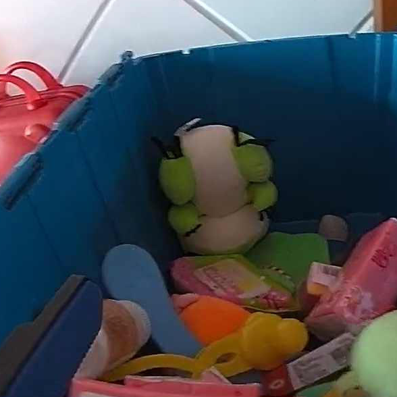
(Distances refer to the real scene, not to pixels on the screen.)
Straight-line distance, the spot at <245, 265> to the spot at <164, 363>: 25.8 cm.
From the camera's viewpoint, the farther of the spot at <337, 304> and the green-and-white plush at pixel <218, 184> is the green-and-white plush at pixel <218, 184>.
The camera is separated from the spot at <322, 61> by 52.6 cm.
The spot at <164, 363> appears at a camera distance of 29.2 cm.
